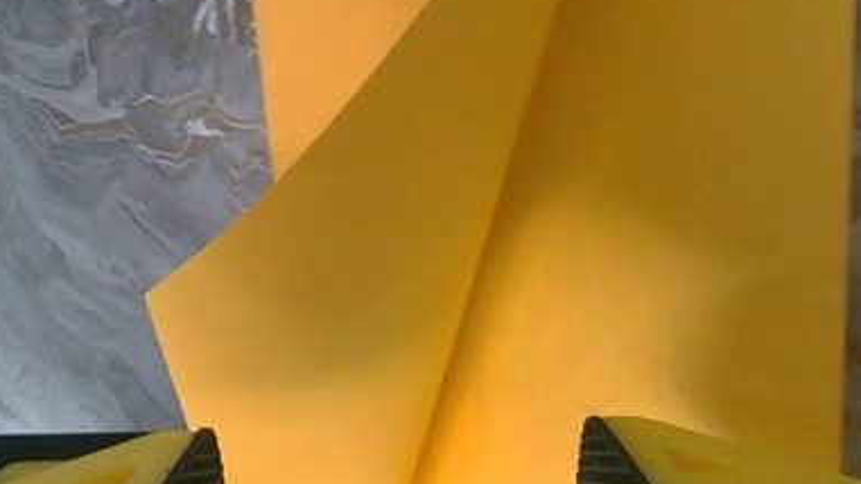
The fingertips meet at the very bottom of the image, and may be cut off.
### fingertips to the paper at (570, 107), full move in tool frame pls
Right 0.8 inches / up 1.1 inches / forward 1.2 inches.

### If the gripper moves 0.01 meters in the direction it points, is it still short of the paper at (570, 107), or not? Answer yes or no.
Yes.

